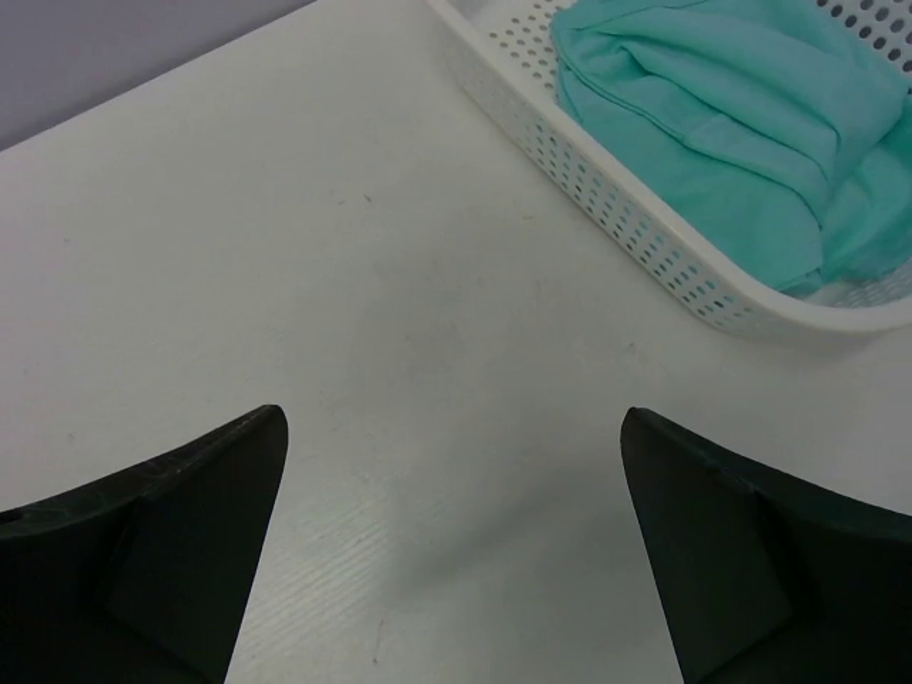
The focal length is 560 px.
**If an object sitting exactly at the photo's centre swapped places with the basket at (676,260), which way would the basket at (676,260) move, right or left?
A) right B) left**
B)

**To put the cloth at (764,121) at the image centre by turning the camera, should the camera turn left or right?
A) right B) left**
A)

